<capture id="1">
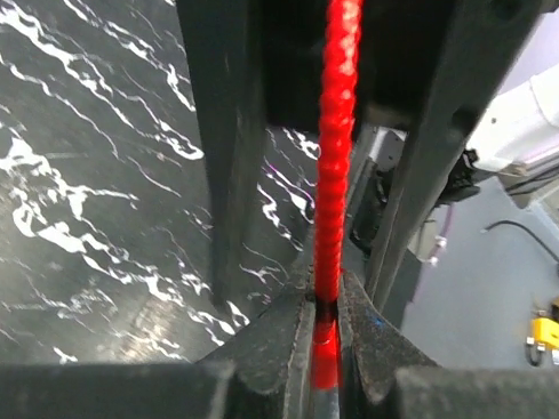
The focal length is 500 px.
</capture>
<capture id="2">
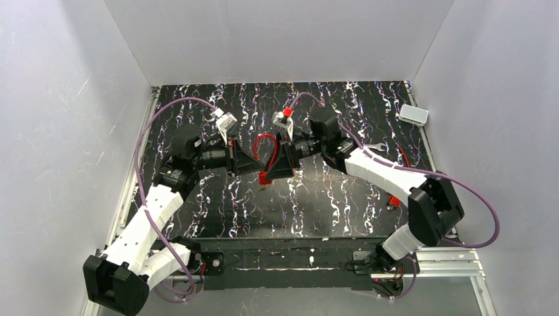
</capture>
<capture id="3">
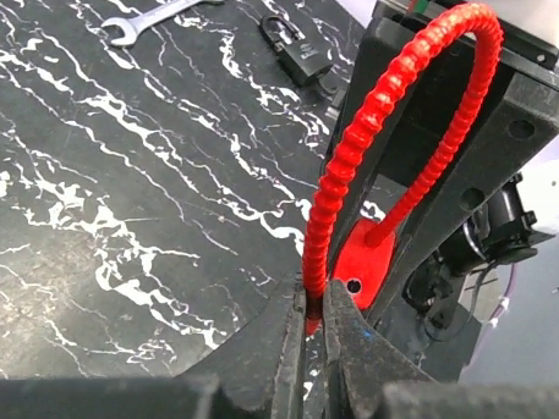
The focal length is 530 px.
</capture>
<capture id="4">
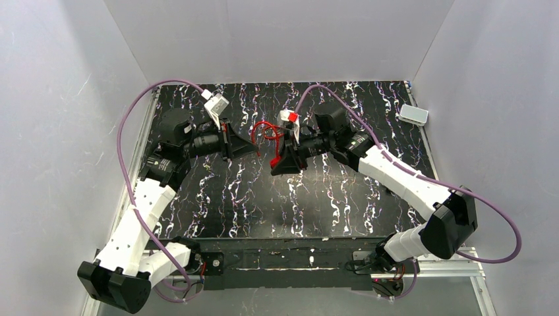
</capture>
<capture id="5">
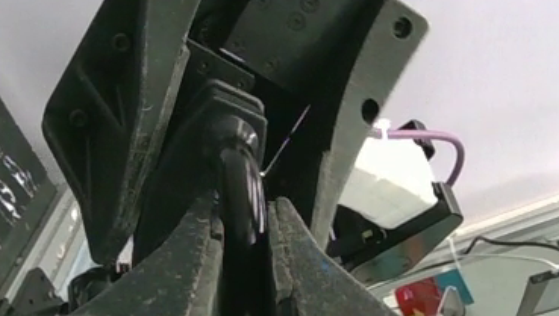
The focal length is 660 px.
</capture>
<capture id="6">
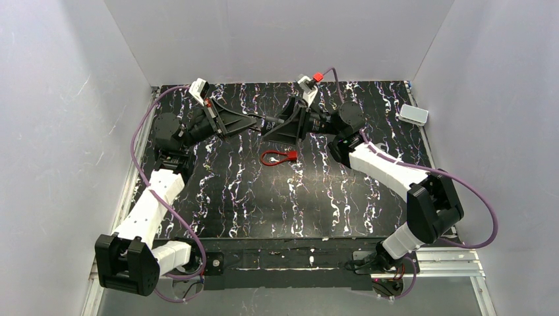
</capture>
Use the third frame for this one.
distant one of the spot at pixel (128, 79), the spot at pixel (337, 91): the spot at pixel (337, 91)
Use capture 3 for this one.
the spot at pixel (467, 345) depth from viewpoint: 60 cm
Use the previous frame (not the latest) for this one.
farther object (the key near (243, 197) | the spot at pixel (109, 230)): the spot at pixel (109, 230)
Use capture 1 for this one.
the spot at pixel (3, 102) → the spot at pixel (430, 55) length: 36 cm
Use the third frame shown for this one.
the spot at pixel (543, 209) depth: 51 cm
